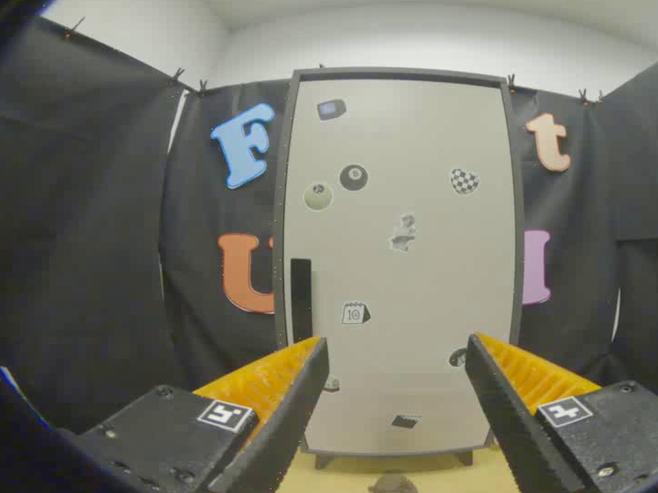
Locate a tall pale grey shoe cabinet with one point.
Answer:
(400, 257)

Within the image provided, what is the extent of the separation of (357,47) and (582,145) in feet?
4.162

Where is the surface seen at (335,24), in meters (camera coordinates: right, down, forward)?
(-0.053, -1.526, 1.282)

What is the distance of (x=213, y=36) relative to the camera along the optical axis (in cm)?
136.9

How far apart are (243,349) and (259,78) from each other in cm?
154.5

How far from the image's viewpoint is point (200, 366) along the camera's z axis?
1027 millimetres

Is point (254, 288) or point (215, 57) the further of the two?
point (215, 57)

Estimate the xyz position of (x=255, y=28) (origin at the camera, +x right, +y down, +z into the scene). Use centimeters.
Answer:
(-63.4, -168.7, 144.1)

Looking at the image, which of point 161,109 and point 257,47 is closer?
point 161,109

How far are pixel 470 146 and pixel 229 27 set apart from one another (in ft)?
7.116

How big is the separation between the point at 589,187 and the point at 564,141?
249 millimetres

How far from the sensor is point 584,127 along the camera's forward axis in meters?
0.781

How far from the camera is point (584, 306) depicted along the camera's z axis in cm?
82.4

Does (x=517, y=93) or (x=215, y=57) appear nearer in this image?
(x=517, y=93)

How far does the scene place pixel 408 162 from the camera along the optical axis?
0.426 metres

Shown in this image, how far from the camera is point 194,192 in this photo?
106.8 centimetres

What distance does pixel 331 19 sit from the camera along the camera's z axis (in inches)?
50.94

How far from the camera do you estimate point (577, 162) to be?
82.8 centimetres
